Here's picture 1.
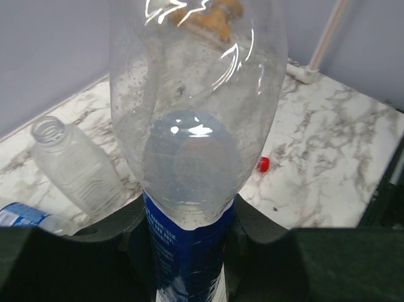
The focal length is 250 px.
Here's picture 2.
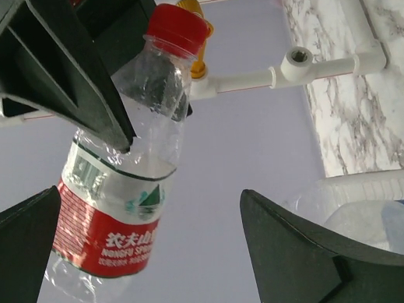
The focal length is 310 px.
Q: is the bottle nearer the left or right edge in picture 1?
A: Left.
